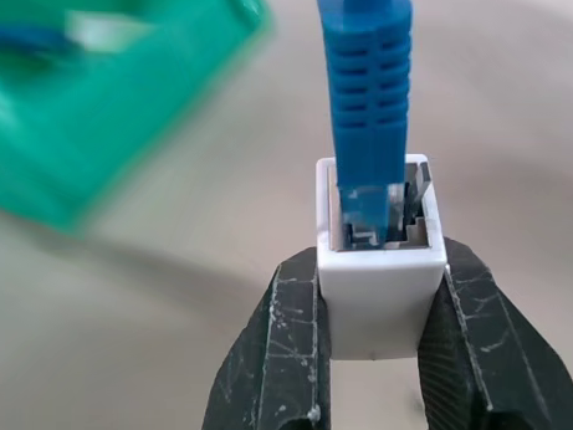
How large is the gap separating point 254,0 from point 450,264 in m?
0.16

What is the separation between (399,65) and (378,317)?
0.129 ft

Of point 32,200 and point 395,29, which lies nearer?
point 395,29

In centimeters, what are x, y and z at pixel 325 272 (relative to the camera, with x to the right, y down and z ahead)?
(0.6, 0.9, 7.2)

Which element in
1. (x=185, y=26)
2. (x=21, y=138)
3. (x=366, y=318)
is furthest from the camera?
(x=185, y=26)

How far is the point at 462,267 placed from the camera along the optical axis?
0.242ft

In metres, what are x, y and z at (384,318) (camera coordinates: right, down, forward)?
(0.016, 0.017, 0.078)

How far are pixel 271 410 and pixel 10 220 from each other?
0.14 metres

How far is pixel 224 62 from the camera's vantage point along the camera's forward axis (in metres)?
0.20

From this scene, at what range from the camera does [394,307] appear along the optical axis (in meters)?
0.08

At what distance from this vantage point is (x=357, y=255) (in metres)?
0.07

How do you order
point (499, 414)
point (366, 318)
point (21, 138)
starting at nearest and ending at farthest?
point (499, 414) < point (366, 318) < point (21, 138)

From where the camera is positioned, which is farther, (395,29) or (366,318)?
(366,318)

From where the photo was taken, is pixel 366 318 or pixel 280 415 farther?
pixel 366 318

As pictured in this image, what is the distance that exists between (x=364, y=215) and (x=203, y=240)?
0.351 feet

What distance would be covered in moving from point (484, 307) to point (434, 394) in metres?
0.02

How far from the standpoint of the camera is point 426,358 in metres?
0.08

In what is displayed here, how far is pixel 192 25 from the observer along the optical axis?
0.18 meters

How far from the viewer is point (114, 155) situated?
6.20 inches

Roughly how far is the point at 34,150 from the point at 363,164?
10.2 cm

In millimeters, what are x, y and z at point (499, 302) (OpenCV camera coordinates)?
(30, 12, 67)

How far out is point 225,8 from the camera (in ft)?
0.65

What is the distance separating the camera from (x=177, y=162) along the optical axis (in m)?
0.19
